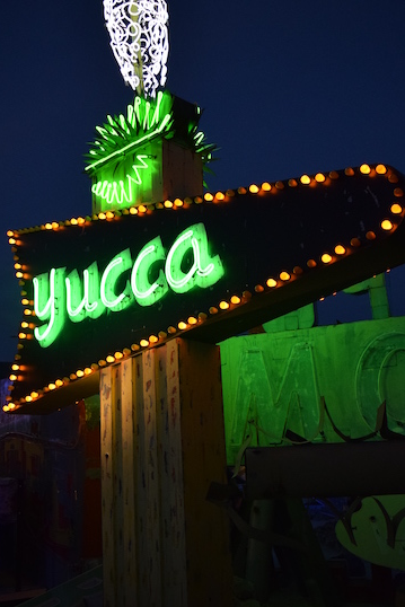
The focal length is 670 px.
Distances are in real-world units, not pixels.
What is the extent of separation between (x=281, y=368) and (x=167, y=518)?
7356 mm

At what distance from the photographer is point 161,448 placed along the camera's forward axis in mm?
7753

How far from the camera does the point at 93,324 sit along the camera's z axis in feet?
29.8

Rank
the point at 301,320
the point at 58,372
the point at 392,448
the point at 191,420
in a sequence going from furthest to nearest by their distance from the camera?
the point at 301,320
the point at 58,372
the point at 191,420
the point at 392,448

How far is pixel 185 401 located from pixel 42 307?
330cm

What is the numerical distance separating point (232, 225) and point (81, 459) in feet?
22.3

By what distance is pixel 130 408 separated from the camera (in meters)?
8.25

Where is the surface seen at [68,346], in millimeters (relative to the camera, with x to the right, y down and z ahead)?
(-1892, 612, 9348)

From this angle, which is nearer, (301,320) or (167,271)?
(167,271)

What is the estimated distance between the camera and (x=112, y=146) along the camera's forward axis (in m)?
10.2

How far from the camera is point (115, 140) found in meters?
10.2

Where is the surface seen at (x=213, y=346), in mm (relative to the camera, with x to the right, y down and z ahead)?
(139, 540, 8316)

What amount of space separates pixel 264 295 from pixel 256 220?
34.3 inches

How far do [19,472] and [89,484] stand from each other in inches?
161

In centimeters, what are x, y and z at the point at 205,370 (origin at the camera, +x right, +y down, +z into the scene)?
(4, 82, 812)

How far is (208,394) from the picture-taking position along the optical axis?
8069 millimetres

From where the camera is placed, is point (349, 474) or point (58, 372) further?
point (58, 372)

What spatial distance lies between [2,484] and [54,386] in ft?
18.8

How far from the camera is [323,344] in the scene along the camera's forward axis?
46.2 feet

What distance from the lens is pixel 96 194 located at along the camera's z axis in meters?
10.4

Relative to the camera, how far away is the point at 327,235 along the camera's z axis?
6.65 metres

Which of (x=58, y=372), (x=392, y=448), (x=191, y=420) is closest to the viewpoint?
(x=392, y=448)

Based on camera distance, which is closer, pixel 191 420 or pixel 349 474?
pixel 349 474
